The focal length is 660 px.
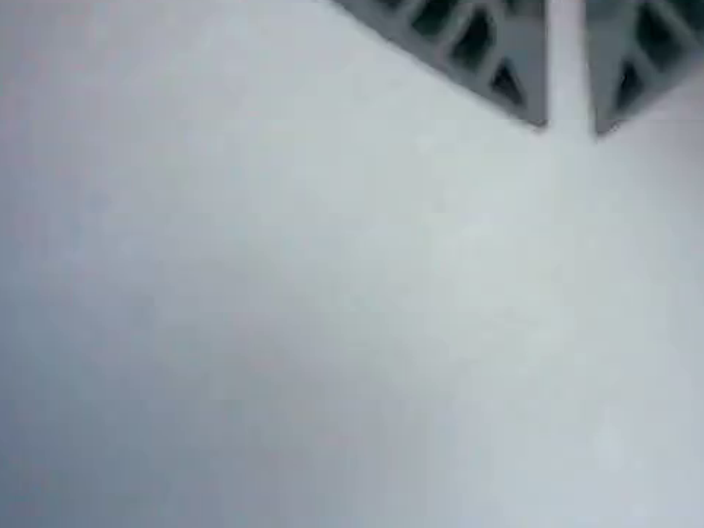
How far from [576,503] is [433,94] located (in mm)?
115

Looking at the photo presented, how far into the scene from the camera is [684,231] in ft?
0.58

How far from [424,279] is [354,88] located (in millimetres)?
62

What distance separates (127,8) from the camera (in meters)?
0.21

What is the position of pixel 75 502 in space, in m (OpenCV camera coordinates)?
(-0.066, 0.057, 0.160)

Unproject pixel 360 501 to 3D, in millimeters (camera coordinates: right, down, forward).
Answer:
(2, 56, 158)

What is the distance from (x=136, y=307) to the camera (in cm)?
17.4

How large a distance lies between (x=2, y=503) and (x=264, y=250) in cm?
8.8

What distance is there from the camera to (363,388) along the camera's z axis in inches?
6.55

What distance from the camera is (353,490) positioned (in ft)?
0.52

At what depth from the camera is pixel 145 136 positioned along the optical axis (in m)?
0.19

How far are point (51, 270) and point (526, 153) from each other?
134mm

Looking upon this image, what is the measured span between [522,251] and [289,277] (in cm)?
6.2

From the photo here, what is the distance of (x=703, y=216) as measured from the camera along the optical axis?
0.586ft

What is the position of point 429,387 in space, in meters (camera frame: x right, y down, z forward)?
(0.019, 0.031, 0.166)

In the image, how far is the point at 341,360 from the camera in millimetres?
169

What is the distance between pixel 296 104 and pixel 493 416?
0.10 meters

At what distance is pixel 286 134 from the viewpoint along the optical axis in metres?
0.19
